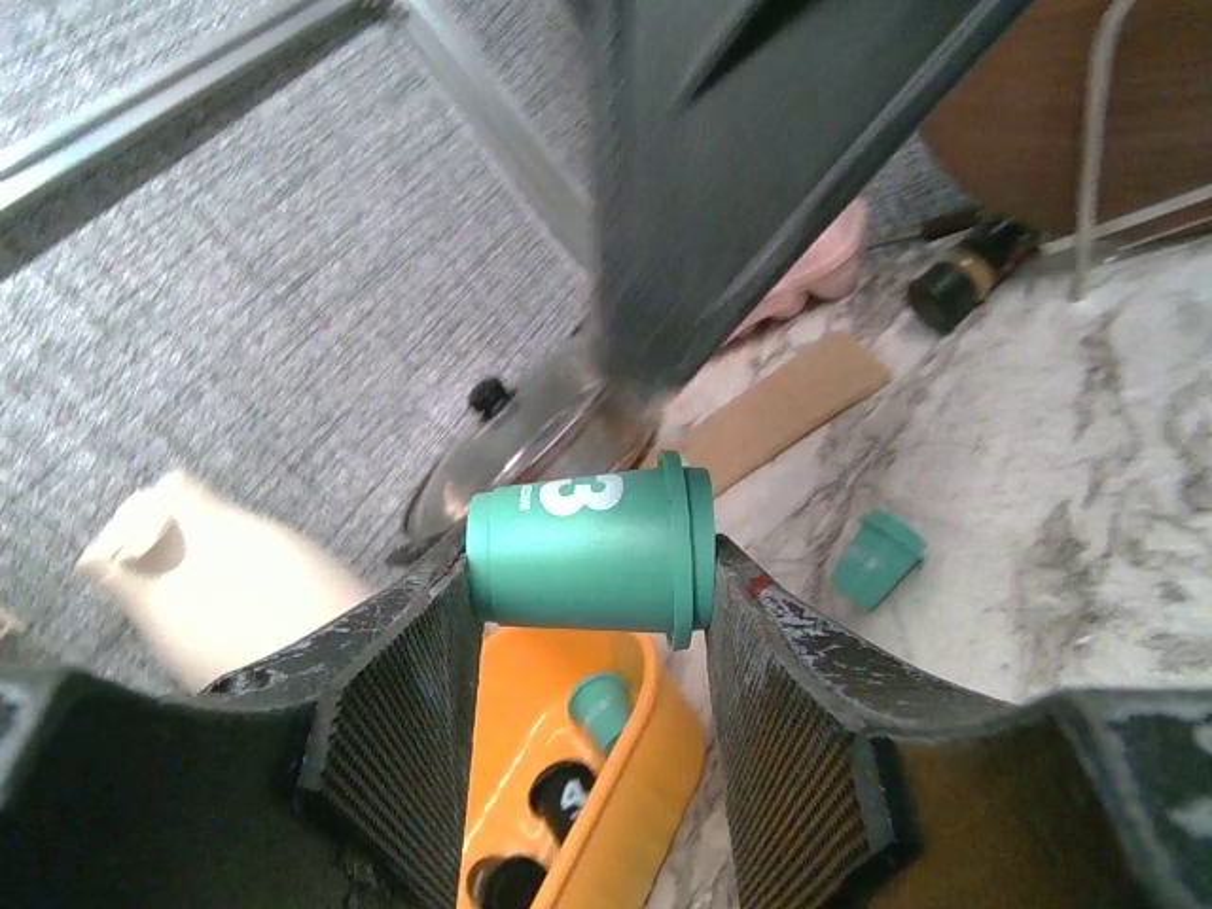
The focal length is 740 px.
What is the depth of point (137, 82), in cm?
59.2
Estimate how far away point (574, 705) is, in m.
0.406
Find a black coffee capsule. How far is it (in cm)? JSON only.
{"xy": [561, 786], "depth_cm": 36.3}
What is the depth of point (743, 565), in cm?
12.0
